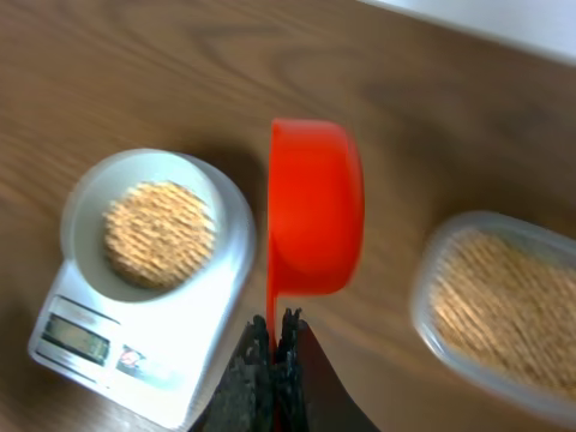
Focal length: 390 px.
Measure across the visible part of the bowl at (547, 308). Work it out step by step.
Physical size ≈ 12.6 cm
Edge pixels: (510, 400), (574, 242)
Size in pixels = √((574 - 510)² + (400 - 242)²) = 170 px
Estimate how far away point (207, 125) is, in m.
0.400
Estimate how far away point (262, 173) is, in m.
0.385
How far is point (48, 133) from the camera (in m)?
0.408
